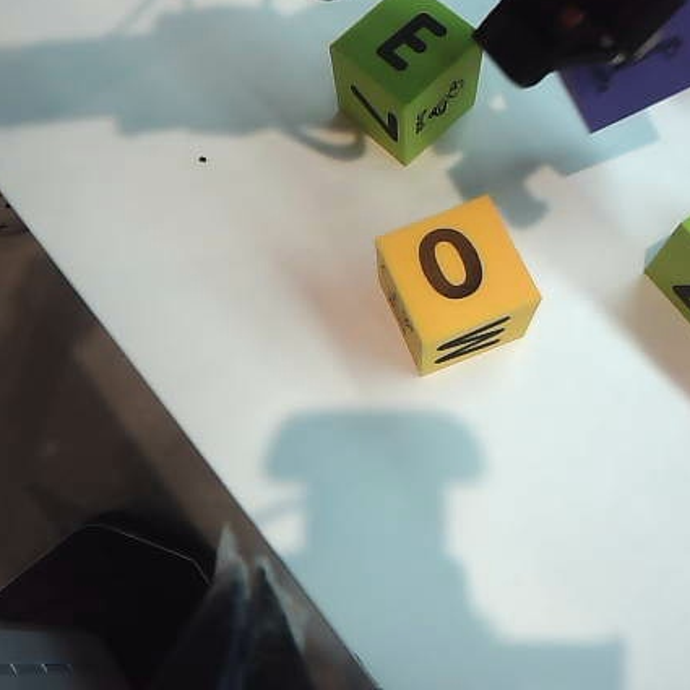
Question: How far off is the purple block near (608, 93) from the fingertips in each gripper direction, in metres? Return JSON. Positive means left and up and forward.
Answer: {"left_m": -0.115, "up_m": 0.001, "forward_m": 0.220}

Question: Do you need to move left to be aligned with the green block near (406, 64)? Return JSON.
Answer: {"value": false}

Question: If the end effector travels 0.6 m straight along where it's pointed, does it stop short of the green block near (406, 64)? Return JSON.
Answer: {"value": false}

